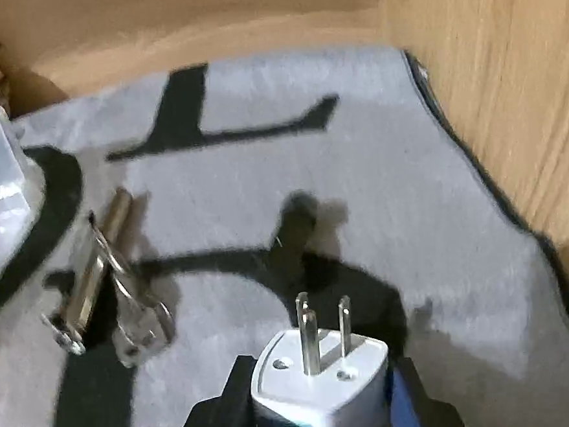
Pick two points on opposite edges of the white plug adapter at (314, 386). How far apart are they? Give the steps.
Physical size ~ 3.8 cm
Edge pixels: (250, 385), (384, 389)
Apparent size = sqrt((384 - 250)**2 + (389 - 385)**2) = 134 px
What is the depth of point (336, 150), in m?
0.227
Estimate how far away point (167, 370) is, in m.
0.141
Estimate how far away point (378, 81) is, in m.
0.263
